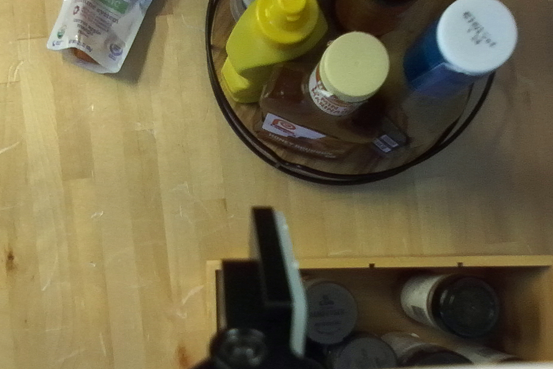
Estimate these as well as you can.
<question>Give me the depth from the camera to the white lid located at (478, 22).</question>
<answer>32cm</answer>
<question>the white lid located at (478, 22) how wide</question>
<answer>4cm</answer>
